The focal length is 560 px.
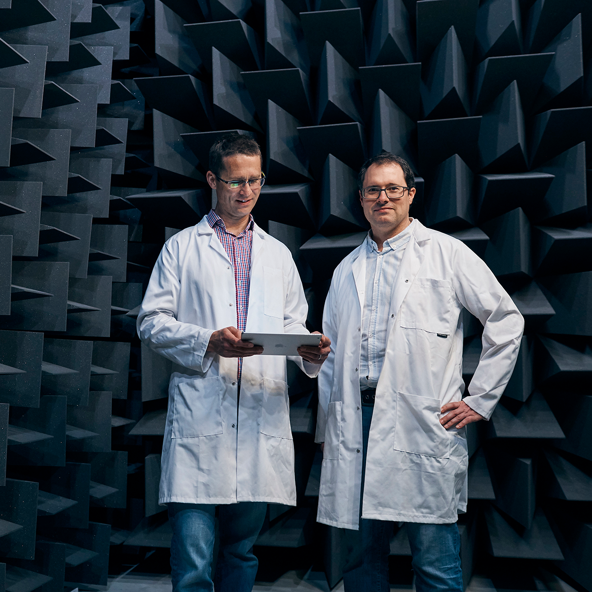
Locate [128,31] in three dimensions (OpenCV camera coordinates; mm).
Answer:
(-829, -1311, 2775)

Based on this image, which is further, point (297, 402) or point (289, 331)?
point (297, 402)

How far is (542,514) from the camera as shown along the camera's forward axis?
93.8 inches

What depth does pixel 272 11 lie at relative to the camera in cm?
262

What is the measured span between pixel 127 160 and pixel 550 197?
1.97 m

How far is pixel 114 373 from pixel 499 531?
180cm

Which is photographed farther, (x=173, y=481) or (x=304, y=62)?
(x=304, y=62)

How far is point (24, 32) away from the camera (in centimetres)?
230

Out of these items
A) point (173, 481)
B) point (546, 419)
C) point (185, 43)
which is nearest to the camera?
point (173, 481)

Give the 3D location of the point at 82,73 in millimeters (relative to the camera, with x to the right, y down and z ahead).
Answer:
(-988, -1029, 2590)

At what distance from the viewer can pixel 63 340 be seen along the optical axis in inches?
91.7

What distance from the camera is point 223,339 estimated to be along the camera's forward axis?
1642mm

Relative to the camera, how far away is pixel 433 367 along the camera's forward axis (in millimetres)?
1729

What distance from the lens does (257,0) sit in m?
2.74

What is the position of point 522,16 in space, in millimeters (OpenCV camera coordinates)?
(1024, -1265, 2533)

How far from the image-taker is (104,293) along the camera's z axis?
8.13ft

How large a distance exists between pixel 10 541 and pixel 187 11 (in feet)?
8.18

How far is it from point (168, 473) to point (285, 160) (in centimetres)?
147

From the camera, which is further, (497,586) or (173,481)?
(497,586)

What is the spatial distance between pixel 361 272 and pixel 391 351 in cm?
31

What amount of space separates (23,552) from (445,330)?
168cm

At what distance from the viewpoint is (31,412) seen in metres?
2.18

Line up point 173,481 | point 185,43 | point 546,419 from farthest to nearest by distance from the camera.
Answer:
1. point 185,43
2. point 546,419
3. point 173,481
